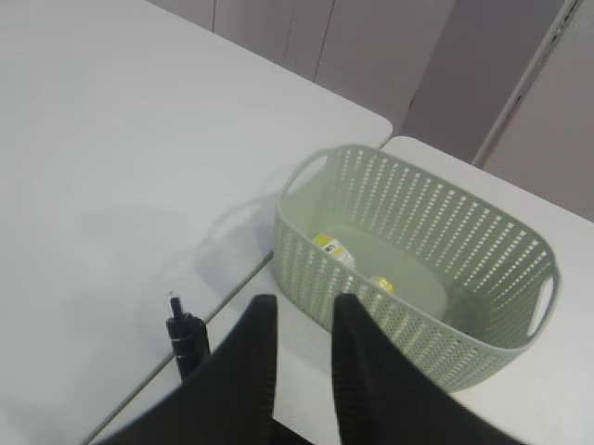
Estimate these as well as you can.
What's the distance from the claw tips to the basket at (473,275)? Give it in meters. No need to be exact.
0.36 meters.
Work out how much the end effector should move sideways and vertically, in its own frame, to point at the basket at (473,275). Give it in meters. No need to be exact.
0.16 meters right, 0.14 meters down.
